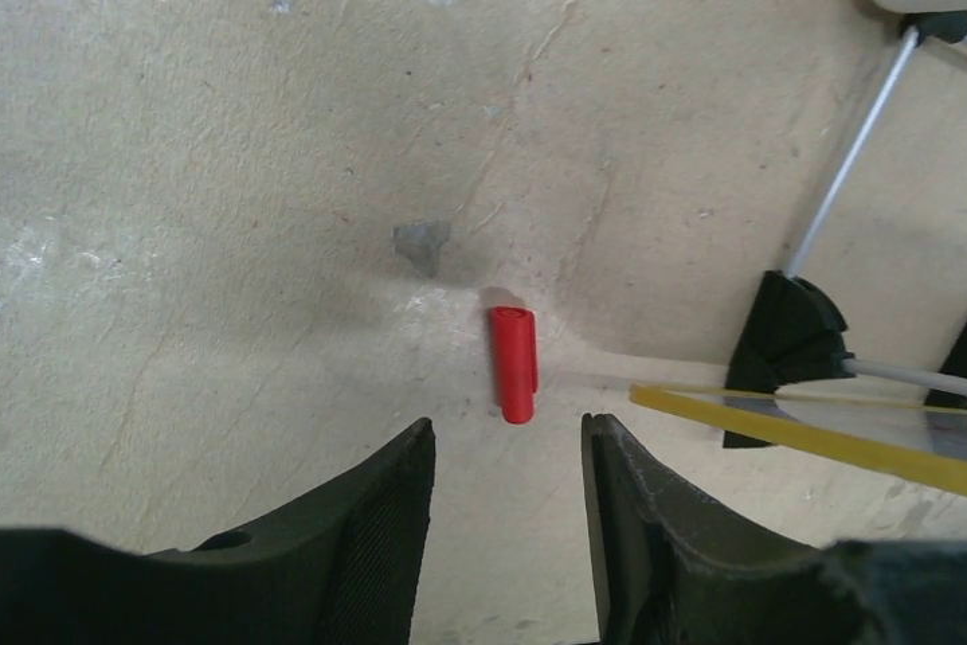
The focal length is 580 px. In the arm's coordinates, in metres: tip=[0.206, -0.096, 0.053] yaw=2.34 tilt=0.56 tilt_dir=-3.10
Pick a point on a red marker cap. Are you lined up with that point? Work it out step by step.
Red marker cap: pixel (513, 321)
Where the gripper would land: (469, 348)
Offset right in the image ≈ 0.012 m
Offset up in the image ≈ 0.012 m
Image right, in the arm's axes = (cos(yaw), sin(yaw)) = (cos(2.34), sin(2.34)) = (-0.696, 0.718)
Image up, in the arm's axes = (-sin(yaw), cos(yaw)) = (-0.718, -0.696)
Move = offset right × image right + offset up × image up = 0.012 × (-0.696, 0.718) + 0.012 × (-0.718, -0.696) = (-0.017, 0.000) m
Goal = tip + move = (0.206, -0.096) + (-0.017, 0.000) = (0.189, -0.096) m
Length of the move = √((-0.017)² + 0.000²) = 0.017 m
Lined up (within 0.02 m)? 0.017 < 0.02, so yes
